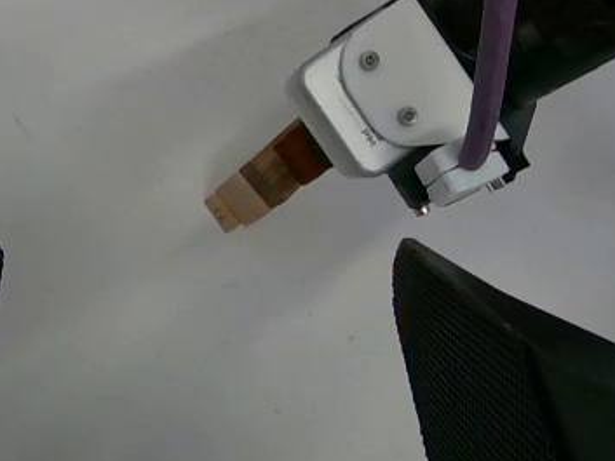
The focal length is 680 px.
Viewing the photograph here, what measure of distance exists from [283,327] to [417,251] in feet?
0.96

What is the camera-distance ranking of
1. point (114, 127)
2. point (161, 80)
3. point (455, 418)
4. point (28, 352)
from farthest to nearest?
point (161, 80) → point (114, 127) → point (28, 352) → point (455, 418)

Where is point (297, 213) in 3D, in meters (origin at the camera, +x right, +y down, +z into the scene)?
(-0.008, -0.012, 0.456)

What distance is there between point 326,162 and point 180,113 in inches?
4.30

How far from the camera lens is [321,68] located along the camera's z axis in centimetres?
20.6

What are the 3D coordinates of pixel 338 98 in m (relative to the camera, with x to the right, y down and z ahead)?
(0.009, -0.040, 0.206)

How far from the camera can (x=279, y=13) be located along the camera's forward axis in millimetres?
499

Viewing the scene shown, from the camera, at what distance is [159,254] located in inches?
15.51

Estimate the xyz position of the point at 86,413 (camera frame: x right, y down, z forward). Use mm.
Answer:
(-114, 94, 348)

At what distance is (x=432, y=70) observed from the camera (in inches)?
8.16

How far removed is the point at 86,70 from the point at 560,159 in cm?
42.3

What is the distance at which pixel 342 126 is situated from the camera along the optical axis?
206mm

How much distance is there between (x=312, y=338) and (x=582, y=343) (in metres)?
0.34

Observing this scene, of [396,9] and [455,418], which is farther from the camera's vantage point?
[396,9]

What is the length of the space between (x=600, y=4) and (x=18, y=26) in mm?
311

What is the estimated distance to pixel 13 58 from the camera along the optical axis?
0.38 metres

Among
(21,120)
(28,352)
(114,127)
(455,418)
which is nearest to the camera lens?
(455,418)

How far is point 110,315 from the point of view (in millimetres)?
368

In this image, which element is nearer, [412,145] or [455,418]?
[455,418]

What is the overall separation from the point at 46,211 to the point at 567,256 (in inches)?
16.66

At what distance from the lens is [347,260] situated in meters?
0.47

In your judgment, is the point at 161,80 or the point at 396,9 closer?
the point at 396,9

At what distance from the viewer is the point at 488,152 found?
0.650ft
